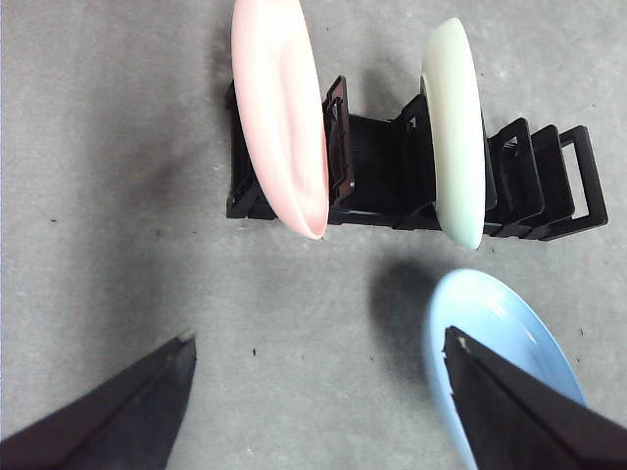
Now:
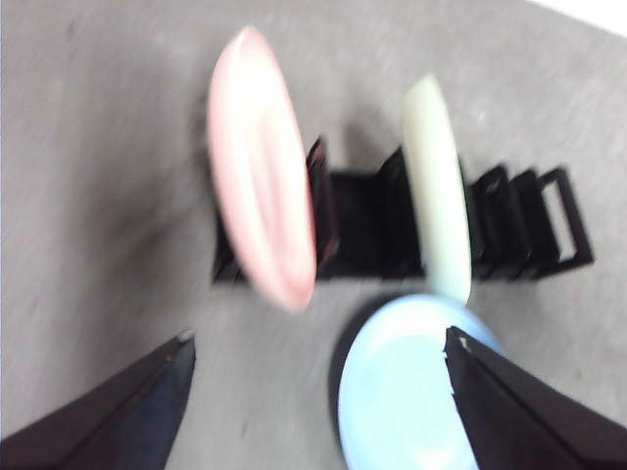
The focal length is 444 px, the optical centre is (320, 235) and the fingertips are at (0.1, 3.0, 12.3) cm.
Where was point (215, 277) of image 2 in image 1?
[230, 207]
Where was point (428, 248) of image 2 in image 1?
[444, 193]
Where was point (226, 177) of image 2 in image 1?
[249, 108]
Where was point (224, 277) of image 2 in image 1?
[240, 208]
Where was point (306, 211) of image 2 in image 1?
[321, 152]
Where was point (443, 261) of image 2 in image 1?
[458, 207]
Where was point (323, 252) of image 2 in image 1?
[338, 190]
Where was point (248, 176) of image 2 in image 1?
[270, 109]
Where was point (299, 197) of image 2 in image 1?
[316, 137]
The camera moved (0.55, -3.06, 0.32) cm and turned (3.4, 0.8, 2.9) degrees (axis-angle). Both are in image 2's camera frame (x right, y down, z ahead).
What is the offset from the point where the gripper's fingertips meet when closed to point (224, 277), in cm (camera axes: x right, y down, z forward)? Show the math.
Match in image 1: (240, 208)
Lens distortion: small
With the camera's turn undone = (240, 208) rotated by (-3.4, -0.8, -2.9) degrees = (233, 239)
Shift in y = 239 - 277 = -38 px
Pixels from centre = 239 - 235 = 4 px
Depth = (focal length × move down - pixels from centre × move ahead) / shift = (444 × (-3.06) - 4 × 0.32) / (-38) = (-1358.64 - 1.28) / (-38) = -1359.92 / (-38) = 35.8 cm
Right of the camera = (x - centre x) × depth / focal length = (224 - 320) × 35.8 / 444 = -7.7 cm
Down from the camera = (y - centre y) × depth / focal length = (277 - 235) × 35.8 / 444 = 3.4 cm
From the fingertips = (right, down, depth) - fingertips = (-7.7, 3.4, 35.8) - (0.1, 3.0, 12.3) = (-7.8, 0.4, 23.5) cm
Would closing now pinch that exact spot? no
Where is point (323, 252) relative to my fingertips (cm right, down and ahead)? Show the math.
Match in image 1: (338, 190)
Lens distortion: small
With the camera's turn undone = (338, 190) rotated by (-3.4, -0.8, -2.9) degrees = (330, 216)
Shift in y = 216 - 252 = -36 px
Pixels from centre = 216 - 235 = -19 px
Depth = (focal length × move down - pixels from centre × move ahead) / shift = (444 × (-3.06) - (-19) × 0.32) / (-36) = (-1358.64 - (-6.08)) / (-36) = -1352.56 / (-36) = 37.6 cm
Right of the camera = (x - centre x) × depth / focal length = (323 - 320) × 37.6 / 444 = 0.3 cm
Down from the camera = (y - centre y) × depth / focal length = (252 - 235) × 37.6 / 444 = 1.4 cm
From the fingertips = (right, down, depth) - fingertips = (0.3, 1.4, 37.6) - (0.1, 3.0, 12.3) = (0.2, -1.6, 25.3) cm
Would closing now pinch that exact spot? no
